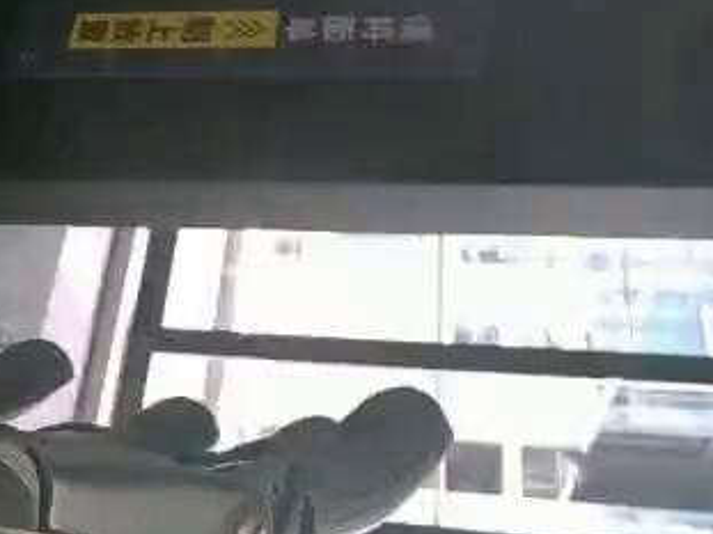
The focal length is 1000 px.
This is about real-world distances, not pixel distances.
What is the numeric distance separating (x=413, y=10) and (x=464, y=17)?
0.068 ft

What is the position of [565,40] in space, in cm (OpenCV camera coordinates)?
(7.9, -8.9, 39.7)

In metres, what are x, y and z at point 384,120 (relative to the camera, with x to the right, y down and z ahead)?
(0.009, -0.057, 0.387)

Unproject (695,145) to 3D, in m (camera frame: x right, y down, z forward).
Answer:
(0.117, -0.044, 0.371)

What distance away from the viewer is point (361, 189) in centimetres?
37.8

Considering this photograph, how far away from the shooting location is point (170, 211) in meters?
0.40

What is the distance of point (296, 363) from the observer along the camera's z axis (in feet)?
10.20

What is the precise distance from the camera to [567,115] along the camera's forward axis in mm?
382

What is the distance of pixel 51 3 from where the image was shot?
1.418 ft

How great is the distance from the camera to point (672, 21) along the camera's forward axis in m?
0.40

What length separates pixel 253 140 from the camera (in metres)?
0.39

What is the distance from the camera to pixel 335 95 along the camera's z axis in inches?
15.51

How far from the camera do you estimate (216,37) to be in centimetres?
41.3
